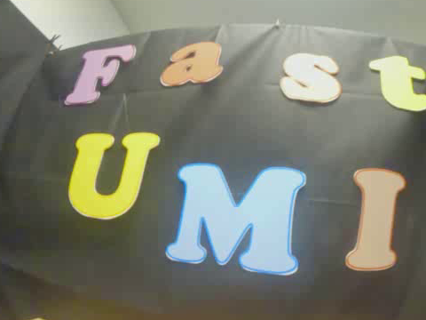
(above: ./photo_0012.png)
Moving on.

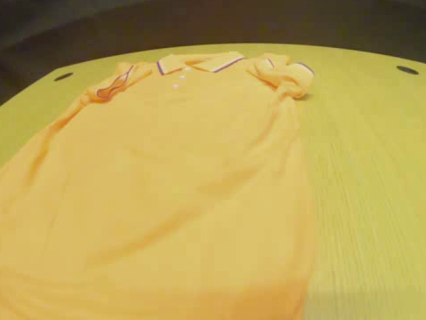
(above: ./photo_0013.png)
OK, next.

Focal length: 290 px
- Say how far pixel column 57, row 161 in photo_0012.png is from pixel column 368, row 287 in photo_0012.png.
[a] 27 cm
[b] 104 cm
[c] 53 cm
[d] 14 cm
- [b] 104 cm
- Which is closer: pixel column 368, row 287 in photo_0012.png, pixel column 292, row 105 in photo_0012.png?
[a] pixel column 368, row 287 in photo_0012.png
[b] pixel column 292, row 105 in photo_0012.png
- [a] pixel column 368, row 287 in photo_0012.png
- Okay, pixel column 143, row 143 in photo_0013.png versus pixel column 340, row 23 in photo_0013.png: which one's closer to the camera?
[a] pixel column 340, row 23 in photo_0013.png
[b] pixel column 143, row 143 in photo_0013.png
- [b] pixel column 143, row 143 in photo_0013.png
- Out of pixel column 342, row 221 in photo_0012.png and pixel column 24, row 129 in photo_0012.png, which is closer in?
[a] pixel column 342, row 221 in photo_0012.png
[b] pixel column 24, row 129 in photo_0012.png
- [a] pixel column 342, row 221 in photo_0012.png
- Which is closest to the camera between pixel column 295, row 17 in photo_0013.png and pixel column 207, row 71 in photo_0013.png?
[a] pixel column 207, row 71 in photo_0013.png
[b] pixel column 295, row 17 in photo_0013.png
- [a] pixel column 207, row 71 in photo_0013.png
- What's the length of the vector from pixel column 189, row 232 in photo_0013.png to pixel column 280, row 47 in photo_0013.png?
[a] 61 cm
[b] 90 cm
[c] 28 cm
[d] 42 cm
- [a] 61 cm
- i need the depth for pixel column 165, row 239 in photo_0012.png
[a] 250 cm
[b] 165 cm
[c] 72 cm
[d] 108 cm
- [c] 72 cm
